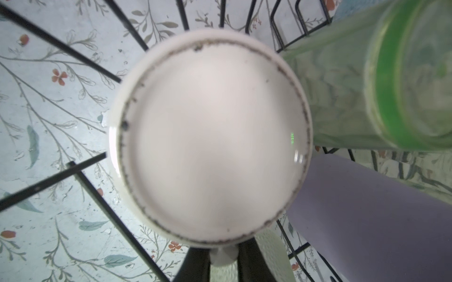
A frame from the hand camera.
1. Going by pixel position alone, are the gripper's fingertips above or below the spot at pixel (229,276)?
Above.
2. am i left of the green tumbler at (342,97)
Yes.
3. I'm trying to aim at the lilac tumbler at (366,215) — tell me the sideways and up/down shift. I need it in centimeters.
8.8 cm to the right, then 0.4 cm up.
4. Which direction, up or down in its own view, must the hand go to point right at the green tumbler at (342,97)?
Up.
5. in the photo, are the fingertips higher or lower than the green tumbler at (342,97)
Lower.
